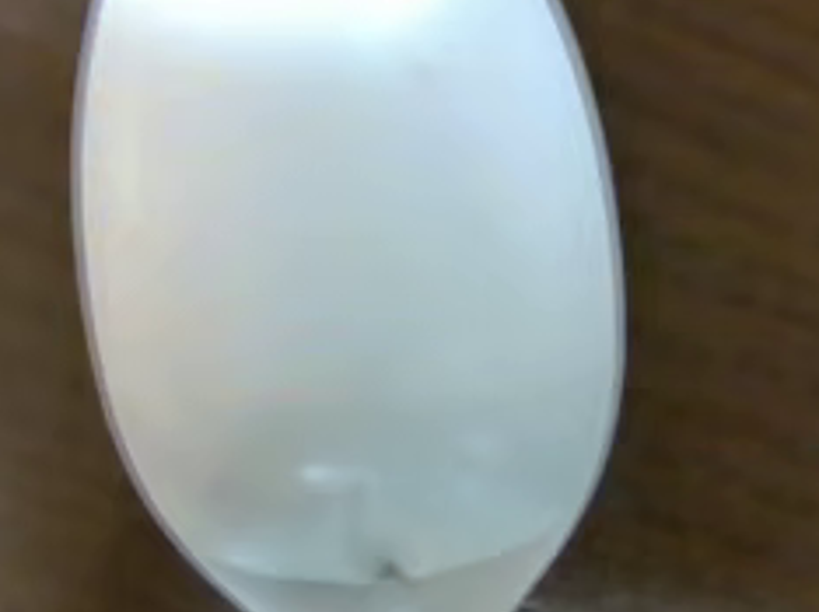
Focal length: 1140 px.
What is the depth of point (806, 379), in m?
0.085
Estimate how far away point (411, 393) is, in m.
0.083
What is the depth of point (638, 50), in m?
0.078
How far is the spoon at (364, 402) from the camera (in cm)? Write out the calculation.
Real size ≈ 3.7 cm
Edges: (106, 402), (614, 402)
Apparent size = 614 − 106 = 508 px
Depth = focal length × real size / apparent size = 1140 × 3.7 / 508 = 8.3 cm
